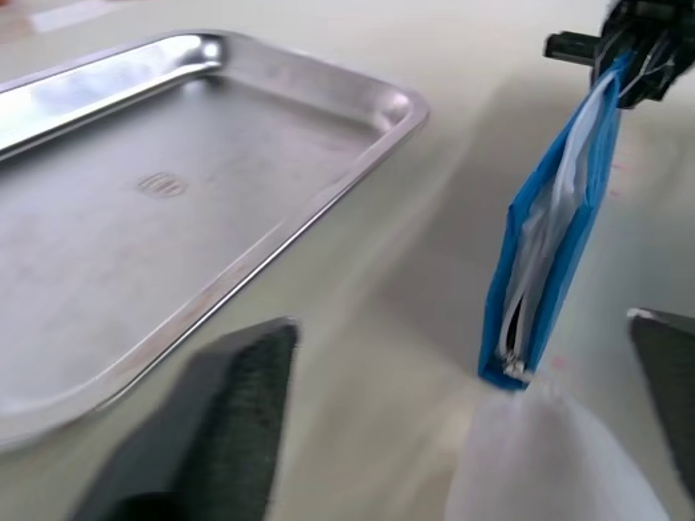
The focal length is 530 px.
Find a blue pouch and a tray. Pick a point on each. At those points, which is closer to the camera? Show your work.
Blue pouch: pixel (554, 208), depth ≈ 17.8 cm
Tray: pixel (205, 145), depth ≈ 31.2 cm
Comparison: 17.8 < 31.2
Answer: blue pouch
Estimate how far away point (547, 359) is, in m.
0.217
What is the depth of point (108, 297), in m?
0.218
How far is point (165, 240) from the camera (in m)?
0.247
